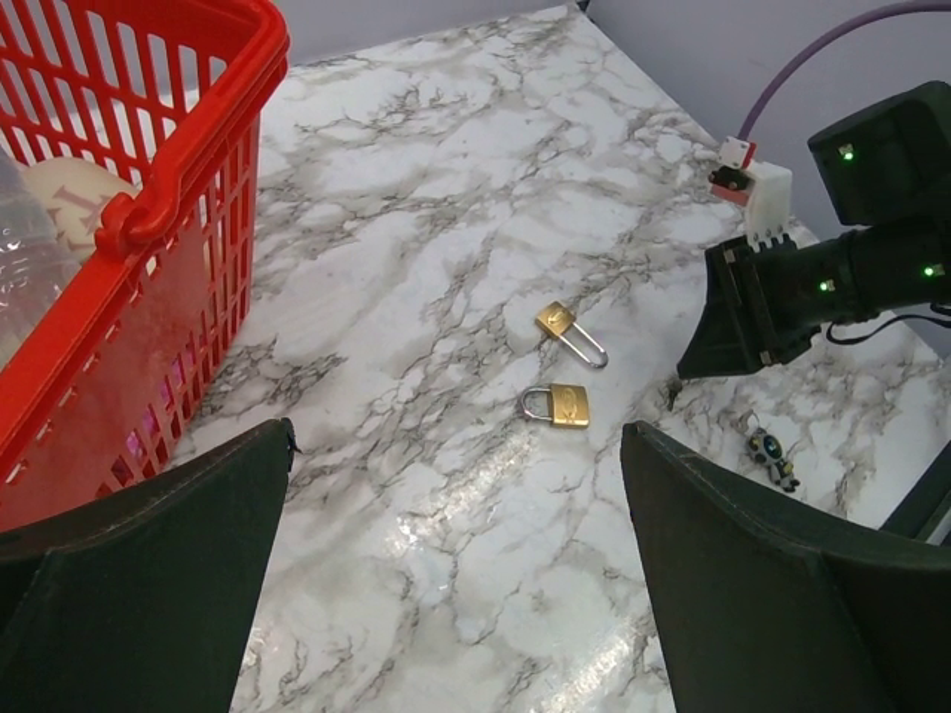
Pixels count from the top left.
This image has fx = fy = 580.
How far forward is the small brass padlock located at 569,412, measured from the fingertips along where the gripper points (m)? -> Estimated 0.194 meters.
